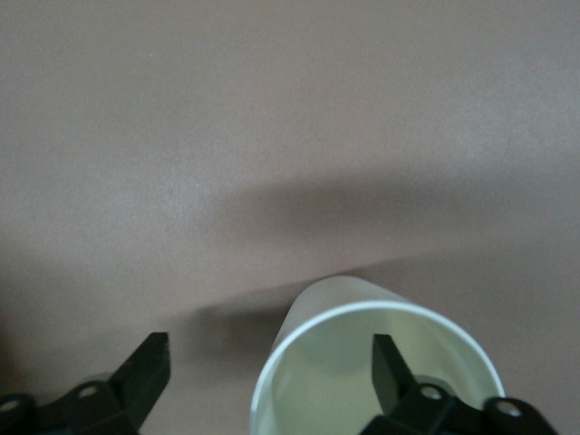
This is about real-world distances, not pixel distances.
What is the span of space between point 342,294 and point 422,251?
0.214 feet

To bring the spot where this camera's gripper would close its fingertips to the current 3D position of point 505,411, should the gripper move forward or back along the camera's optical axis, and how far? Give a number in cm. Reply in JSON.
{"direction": "back", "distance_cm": 6.9}

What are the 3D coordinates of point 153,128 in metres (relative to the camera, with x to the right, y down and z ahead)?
(-0.071, -0.048, 0.179)

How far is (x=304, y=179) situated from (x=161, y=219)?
0.077 m

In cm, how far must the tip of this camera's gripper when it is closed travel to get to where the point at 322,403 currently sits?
4.3

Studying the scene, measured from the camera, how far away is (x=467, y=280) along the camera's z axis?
18.4cm

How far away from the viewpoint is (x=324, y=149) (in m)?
0.180

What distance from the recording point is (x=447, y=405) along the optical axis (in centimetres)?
10.1

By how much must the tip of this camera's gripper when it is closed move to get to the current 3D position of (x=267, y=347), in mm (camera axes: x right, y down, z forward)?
(-3, 5, 21)

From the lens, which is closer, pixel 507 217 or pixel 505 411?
pixel 505 411

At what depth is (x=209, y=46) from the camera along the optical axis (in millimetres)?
177

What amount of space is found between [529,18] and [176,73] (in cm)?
18.2

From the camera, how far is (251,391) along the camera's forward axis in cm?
18.7

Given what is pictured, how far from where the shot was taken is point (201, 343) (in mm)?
185

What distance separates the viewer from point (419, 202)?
182 mm

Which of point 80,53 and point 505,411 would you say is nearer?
point 505,411

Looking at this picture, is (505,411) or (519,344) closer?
(505,411)

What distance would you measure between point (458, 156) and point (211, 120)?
5.05 inches

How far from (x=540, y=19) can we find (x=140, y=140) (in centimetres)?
21.3

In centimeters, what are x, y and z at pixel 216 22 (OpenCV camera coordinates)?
(-3.9, -10.1, 17.6)

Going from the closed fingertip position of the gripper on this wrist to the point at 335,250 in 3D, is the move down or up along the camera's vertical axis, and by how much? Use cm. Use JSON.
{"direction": "up", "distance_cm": 4.7}

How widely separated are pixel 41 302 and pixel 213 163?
11.7 centimetres

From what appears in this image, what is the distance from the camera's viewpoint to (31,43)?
6.94 inches

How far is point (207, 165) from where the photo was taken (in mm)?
180

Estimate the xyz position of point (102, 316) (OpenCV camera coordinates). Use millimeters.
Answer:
(-100, 50, 184)
